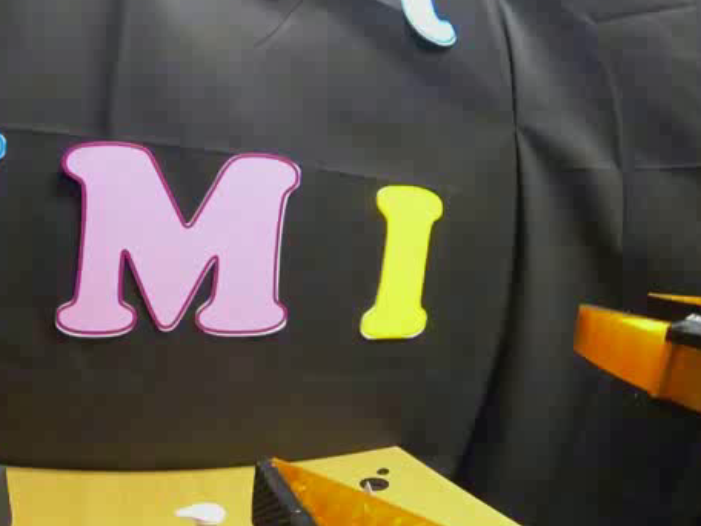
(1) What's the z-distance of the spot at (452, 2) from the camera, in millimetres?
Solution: 1001 millimetres
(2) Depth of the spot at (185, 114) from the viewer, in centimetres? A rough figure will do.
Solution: 67 centimetres
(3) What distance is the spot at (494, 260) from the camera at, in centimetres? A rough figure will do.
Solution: 105 centimetres
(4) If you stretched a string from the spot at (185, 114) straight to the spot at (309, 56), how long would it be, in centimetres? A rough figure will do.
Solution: 27 centimetres
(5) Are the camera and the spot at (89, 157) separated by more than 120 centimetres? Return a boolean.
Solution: false
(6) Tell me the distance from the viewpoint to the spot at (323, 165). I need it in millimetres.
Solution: 813 millimetres
